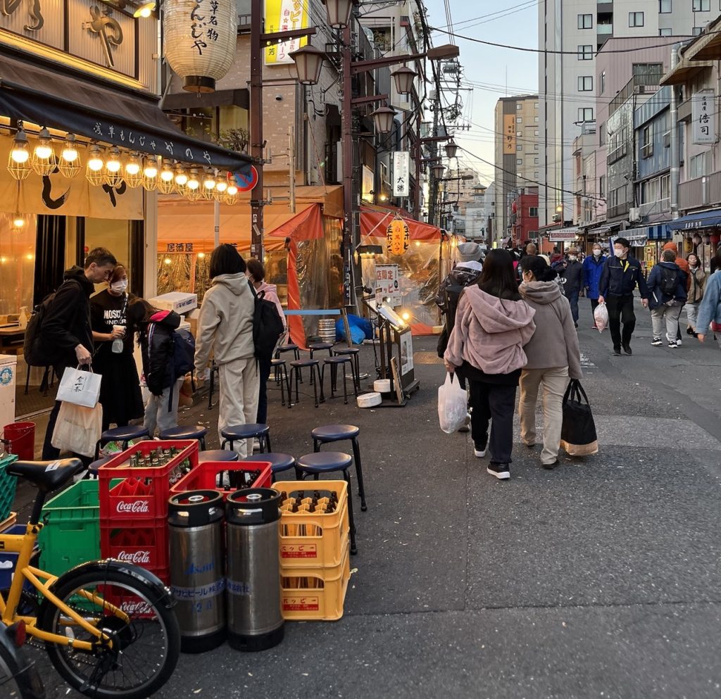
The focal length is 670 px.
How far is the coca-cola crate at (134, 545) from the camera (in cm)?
346.3
